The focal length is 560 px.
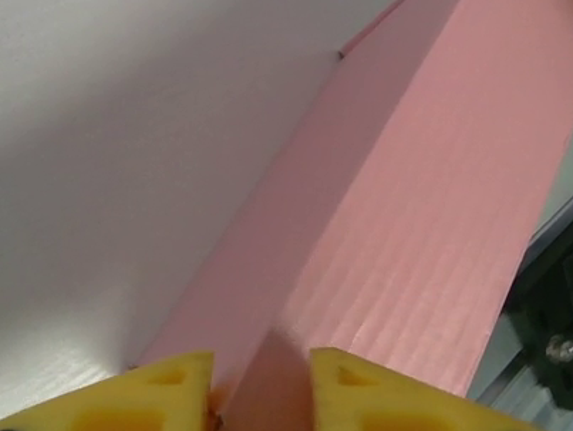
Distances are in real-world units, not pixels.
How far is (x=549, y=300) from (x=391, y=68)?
19.1 centimetres

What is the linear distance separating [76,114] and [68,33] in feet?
0.09

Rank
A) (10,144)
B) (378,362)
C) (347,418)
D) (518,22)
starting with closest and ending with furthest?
(347,418), (378,362), (518,22), (10,144)

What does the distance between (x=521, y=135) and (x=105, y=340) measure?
5.14 inches

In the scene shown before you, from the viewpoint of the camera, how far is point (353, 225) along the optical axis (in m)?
0.10

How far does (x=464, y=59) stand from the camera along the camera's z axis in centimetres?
11.5

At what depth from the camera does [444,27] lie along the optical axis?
0.378 feet

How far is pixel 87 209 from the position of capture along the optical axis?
17.1 cm

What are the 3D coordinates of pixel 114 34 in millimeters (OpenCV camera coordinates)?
(-57, -60, 178)

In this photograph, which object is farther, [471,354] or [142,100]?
[142,100]

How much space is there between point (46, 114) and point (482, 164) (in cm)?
12.6

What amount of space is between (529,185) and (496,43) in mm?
31

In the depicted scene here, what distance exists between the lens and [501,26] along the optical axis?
0.396ft

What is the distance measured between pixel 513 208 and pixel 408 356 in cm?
4.0

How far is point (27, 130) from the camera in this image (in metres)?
0.16

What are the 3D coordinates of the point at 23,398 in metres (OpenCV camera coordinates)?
(-0.076, 0.053, 0.160)

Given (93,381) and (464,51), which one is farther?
(93,381)

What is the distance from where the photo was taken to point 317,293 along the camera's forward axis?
0.315 feet

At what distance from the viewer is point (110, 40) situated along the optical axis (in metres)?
0.18

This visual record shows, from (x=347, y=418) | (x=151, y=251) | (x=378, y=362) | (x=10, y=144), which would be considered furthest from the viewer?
(x=151, y=251)

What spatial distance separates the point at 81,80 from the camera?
0.17 metres

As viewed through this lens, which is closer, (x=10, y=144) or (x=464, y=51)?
(x=464, y=51)

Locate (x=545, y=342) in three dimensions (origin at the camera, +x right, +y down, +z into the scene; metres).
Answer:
(0.122, 0.059, 0.275)
